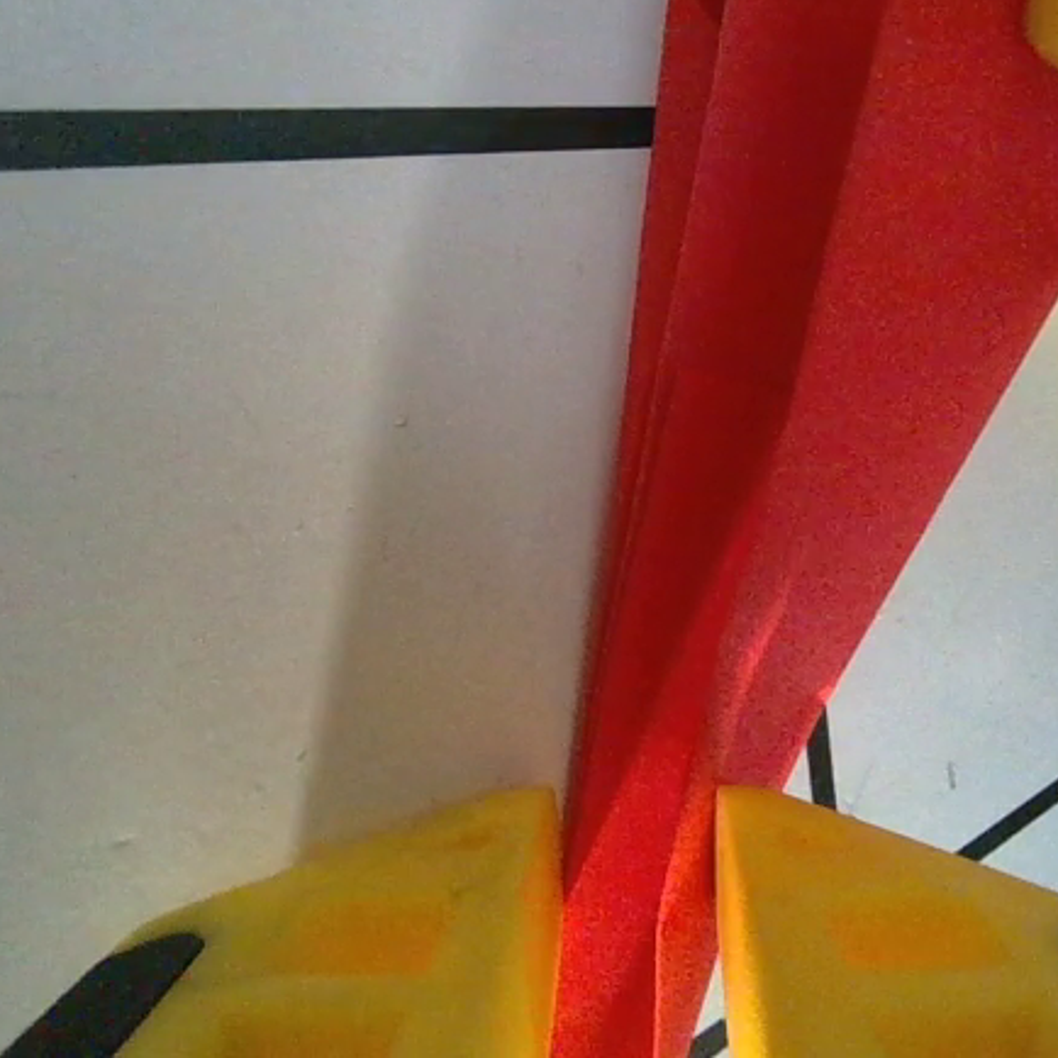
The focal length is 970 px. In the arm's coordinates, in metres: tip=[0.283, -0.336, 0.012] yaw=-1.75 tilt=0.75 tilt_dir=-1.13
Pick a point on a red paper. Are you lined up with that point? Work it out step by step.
Red paper: pixel (883, 186)
Where the gripper would land, going straight down: (620, 823)
Error right in the picture ≈ 0.016 m
Error up in the picture ≈ 0.061 m
Picture right, in the arm's axes = (cos(yaw), sin(yaw)) = (cos(-1.75), sin(-1.75)) = (-0.178, -0.984)
Picture up, in the arm's axes = (-sin(yaw), cos(yaw)) = (0.984, -0.178)
Move = error right × picture right + error up × picture up = 0.016 × (-0.178, -0.984) + 0.061 × (0.984, -0.178) = (0.057, -0.027) m
Target = tip + move = (0.283, -0.336) + (0.057, -0.027) = (0.340, -0.363) m
Distance to move = √(0.057² + (-0.027)²) = 0.063 m
Lined up (within 0.02 m)? 0.063 ≥ 0.02, so no
